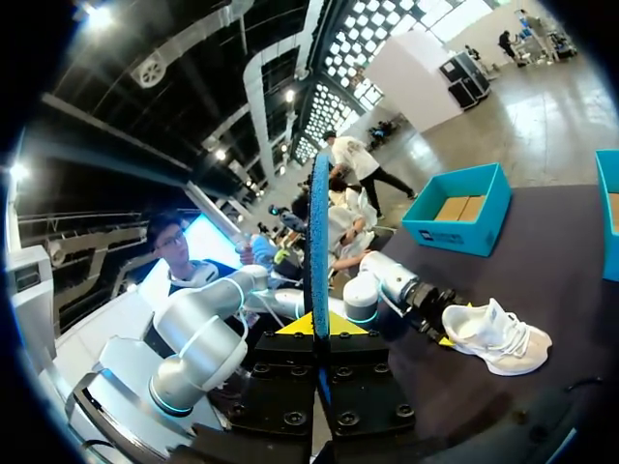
> depth of the surface at column 397, row 74
(in feet)
Roughly 12.8 feet
> Checking: how far is the surface at column 291, row 106 from my camera right now, in feet?
Roughly 21.4 feet
> I want to know how far the surface at column 278, row 145 is from the camera. (in feet)
Roughly 23.8 feet
> How far does the camera sit from the surface at column 296, row 293, in feet?
Roughly 2.1 feet
> ok so the surface at column 420, row 361 and the surface at column 395, row 146, which one is further away from the camera in this shot
The surface at column 395, row 146
> Please report the distance between the lens and the surface at column 444, row 147. (in feet)
Roughly 10.9 feet
> Length of the straight line joining the surface at column 296, row 293 and the surface at column 395, row 146, in feet?
Roughly 22.6 feet
> Judging from the image, how far is the surface at column 420, row 361 from the surface at column 291, row 106, in feet?
Roughly 26.9 feet
